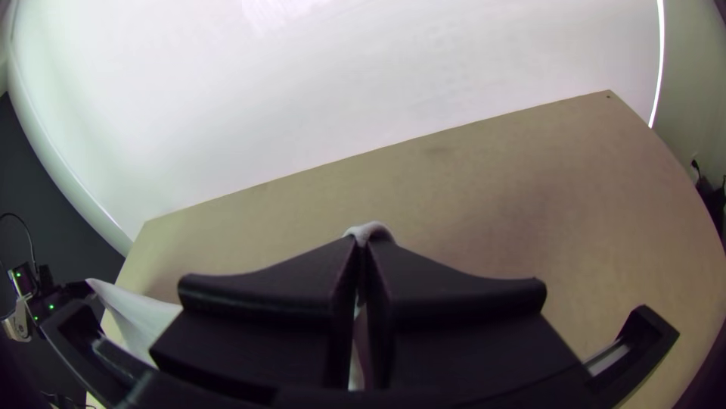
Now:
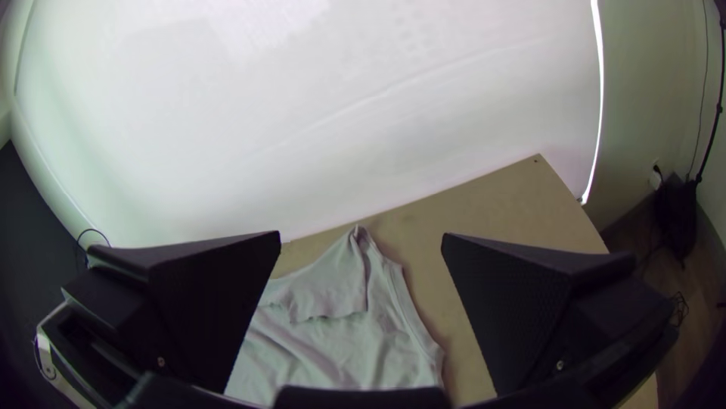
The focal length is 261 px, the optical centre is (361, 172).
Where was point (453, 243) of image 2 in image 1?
on the gripper
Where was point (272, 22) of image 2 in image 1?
out of view
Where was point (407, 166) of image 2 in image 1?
[436, 76]
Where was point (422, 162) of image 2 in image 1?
[457, 73]
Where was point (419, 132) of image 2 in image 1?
[455, 24]
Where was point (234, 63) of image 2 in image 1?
out of view
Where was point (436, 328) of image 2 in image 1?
hidden
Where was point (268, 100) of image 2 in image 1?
out of view
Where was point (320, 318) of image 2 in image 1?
hidden
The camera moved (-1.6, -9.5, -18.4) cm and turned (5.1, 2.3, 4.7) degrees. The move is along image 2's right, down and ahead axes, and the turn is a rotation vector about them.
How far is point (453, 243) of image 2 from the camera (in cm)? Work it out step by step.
Match in image 1: it moves with the camera, so can't triangulate
Depth: about 9.8 cm
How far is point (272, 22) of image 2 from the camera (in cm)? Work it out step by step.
Match in image 1: out of view, so can't triangulate
Depth: about 35.1 cm
